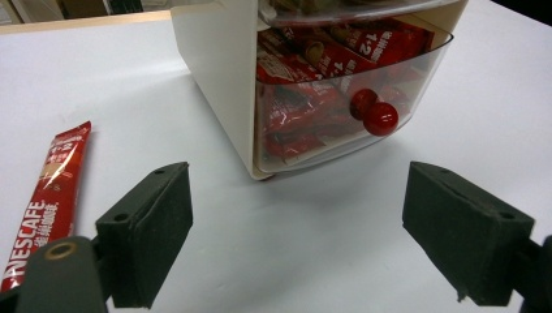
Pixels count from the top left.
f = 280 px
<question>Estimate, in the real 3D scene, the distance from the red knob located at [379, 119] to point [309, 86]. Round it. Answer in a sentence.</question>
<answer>It's about 0.04 m.</answer>
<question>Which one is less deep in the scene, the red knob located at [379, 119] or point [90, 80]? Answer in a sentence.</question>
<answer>The red knob located at [379, 119] sits closer.</answer>
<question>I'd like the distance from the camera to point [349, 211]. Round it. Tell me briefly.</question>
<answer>0.17 m or so.</answer>
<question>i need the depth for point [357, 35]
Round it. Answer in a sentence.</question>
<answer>The depth is 0.18 m.</answer>
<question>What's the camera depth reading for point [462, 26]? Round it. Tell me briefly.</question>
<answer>0.38 m, roughly.</answer>
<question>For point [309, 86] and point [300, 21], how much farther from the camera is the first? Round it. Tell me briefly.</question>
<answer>Close to 0.03 m.</answer>
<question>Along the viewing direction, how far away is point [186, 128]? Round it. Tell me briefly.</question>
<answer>Maybe 0.21 m.</answer>
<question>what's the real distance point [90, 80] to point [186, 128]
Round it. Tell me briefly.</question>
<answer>Around 0.11 m, point to point.</answer>
